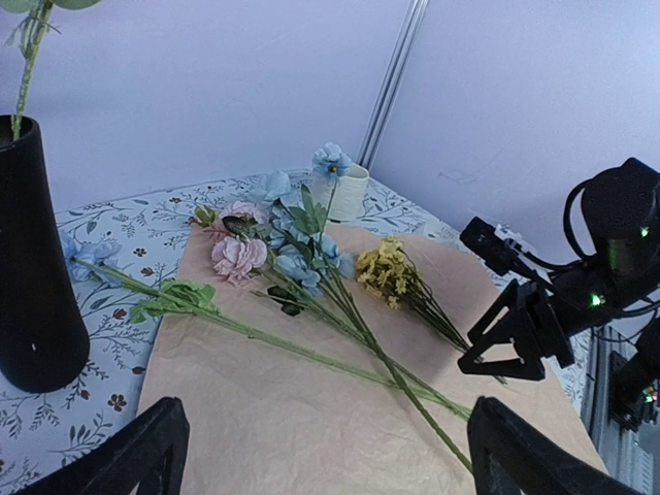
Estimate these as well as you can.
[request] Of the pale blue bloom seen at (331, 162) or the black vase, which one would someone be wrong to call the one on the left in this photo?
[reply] the pale blue bloom
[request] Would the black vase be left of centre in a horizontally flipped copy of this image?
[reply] no
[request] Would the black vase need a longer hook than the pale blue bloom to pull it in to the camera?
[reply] no
